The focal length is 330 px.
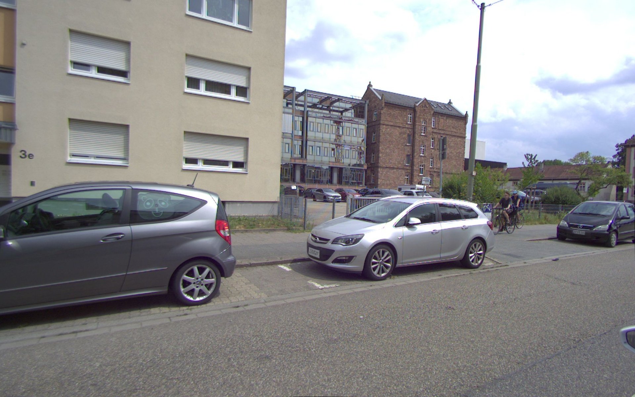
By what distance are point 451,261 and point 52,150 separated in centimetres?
1237

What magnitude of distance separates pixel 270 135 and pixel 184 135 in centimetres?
339

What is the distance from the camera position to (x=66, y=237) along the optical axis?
3.59 m

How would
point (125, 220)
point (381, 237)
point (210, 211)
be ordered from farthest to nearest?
point (381, 237)
point (210, 211)
point (125, 220)

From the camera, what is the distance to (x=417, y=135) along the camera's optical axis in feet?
210

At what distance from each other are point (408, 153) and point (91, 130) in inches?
2323

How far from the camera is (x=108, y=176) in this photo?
36.8 feet

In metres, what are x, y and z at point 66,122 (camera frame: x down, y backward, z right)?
(-2.48, -10.69, -8.31)

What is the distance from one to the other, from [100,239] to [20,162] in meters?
9.42

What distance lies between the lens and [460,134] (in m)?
69.8

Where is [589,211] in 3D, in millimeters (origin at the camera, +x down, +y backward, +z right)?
(393, -12224, 10114)

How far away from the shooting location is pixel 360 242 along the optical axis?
227 inches

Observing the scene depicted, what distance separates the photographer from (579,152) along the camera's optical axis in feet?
84.3

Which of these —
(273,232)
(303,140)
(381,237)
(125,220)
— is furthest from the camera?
(303,140)

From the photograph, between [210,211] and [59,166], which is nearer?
[210,211]

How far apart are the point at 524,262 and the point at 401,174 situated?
56.9m

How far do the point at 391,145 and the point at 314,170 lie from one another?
55.8ft

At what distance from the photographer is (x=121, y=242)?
12.7 feet

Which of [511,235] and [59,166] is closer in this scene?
[59,166]

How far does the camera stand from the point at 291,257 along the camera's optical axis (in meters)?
7.19

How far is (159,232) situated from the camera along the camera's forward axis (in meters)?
4.10

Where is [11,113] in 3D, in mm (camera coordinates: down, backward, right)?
(-2625, -10165, -9635)

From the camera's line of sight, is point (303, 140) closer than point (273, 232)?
No
